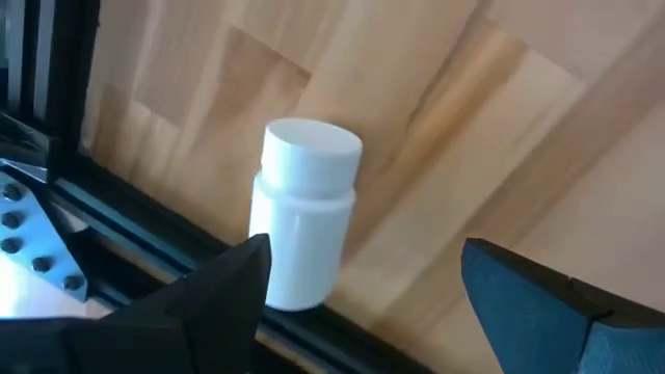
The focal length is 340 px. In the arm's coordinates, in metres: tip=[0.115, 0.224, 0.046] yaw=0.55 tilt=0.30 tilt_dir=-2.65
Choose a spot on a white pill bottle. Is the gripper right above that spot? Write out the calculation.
White pill bottle: pixel (302, 212)
Spot straight below the gripper: (388, 200)
Offset right in the picture ≈ -0.024 m
Offset up in the picture ≈ 0.008 m (measured parallel to the ground, though from here the point appears below the landing spot)
Picture right, in the arm's axes = (cos(yaw), sin(yaw)) = (cos(0.55), sin(0.55)) = (0.853, 0.523)
Picture up, in the arm's axes = (-sin(yaw), cos(yaw)) = (-0.523, 0.853)
Move = offset right × picture right + offset up × picture up = -0.024 × (0.853, 0.523) + 0.008 × (-0.523, 0.853) = (-0.025, -0.006) m
New position = tip + move = (0.115, 0.224) + (-0.025, -0.006) = (0.090, 0.218) m
Distance to move = √((-0.025)² + (-0.006)²) = 0.026 m
Lined up (within 0.02 m)? 0.026 ≥ 0.02, so no
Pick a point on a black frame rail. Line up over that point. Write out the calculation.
Black frame rail: pixel (124, 224)
Spot straight below the gripper: (388, 200)
Offset right in the picture ≈ -0.128 m
Offset up in the picture ≈ -0.017 m
Picture right, in the arm's axes = (cos(yaw), sin(yaw)) = (cos(0.55), sin(0.55)) = (0.853, 0.523)
Picture up, in the arm's axes = (-sin(yaw), cos(yaw)) = (-0.523, 0.853)
Move = offset right × picture right + offset up × picture up = -0.128 × (0.853, 0.523) + (-0.017) × (-0.523, 0.853) = (-0.100, -0.081) m
New position = tip + move = (0.115, 0.224) + (-0.100, -0.081) = (0.015, 0.143) m
Distance to move = √((-0.100)² + (-0.081)²) = 0.129 m
Lined up before the move (within 0.02 m)? 0.129 ≥ 0.02, so no
